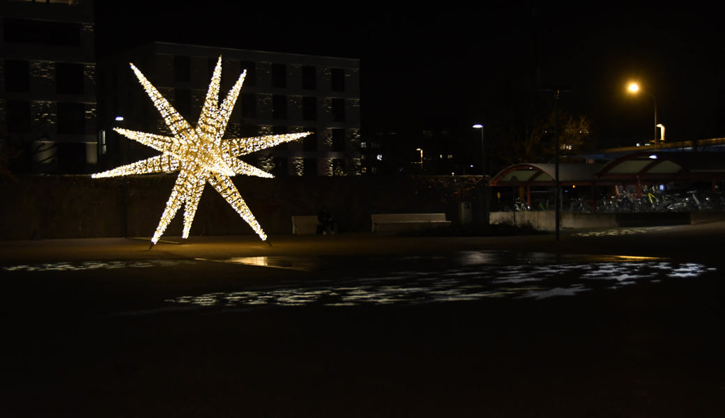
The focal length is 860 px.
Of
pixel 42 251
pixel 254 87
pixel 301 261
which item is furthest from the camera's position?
pixel 254 87

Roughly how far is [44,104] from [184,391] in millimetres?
51720

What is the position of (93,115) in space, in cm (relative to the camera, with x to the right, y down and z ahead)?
(-1779, -621, 5688)

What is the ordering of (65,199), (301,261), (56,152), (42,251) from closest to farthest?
(301,261), (42,251), (65,199), (56,152)

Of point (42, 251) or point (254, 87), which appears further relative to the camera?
point (254, 87)

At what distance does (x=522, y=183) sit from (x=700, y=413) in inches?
1718

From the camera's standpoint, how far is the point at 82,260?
23.8 metres

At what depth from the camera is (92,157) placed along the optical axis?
56938mm

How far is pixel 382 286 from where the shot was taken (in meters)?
15.8

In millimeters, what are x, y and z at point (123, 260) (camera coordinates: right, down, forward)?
(-6675, 1428, 23953)

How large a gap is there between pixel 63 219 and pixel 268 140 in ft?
40.5

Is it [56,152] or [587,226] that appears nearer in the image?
[587,226]

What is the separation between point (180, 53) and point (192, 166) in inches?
1517

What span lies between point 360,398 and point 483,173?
1328 inches

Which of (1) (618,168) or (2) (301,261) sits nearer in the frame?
(2) (301,261)

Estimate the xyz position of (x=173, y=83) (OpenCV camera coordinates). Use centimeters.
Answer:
(-1367, -912, 6231)

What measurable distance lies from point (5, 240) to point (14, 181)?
2.37m

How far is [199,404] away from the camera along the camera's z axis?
277 inches

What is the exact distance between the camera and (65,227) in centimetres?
3484

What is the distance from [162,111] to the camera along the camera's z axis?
83.7 ft

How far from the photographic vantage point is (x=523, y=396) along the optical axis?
7176mm

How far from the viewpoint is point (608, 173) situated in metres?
44.7

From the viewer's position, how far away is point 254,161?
62656mm
